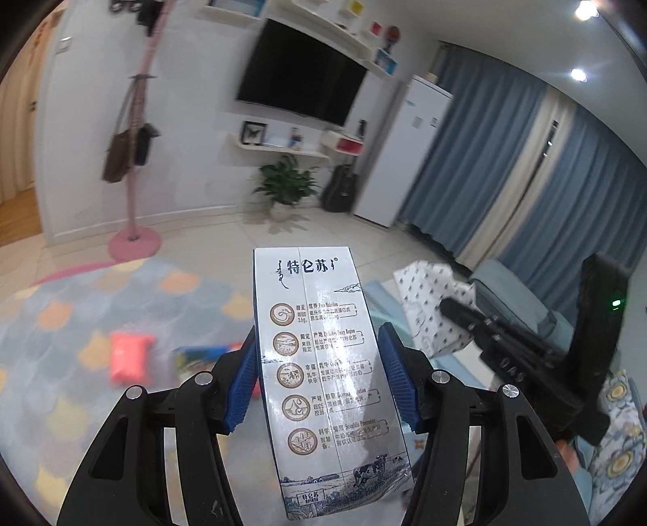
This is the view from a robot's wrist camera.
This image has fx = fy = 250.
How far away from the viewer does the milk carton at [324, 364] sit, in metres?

0.099 metres

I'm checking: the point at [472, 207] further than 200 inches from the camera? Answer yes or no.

no

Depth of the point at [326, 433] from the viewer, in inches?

3.3 inches

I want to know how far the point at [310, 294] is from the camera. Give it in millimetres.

116 millimetres

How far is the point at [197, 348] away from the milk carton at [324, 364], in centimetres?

17.8 centimetres

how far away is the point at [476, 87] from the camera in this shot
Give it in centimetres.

182.6 centimetres

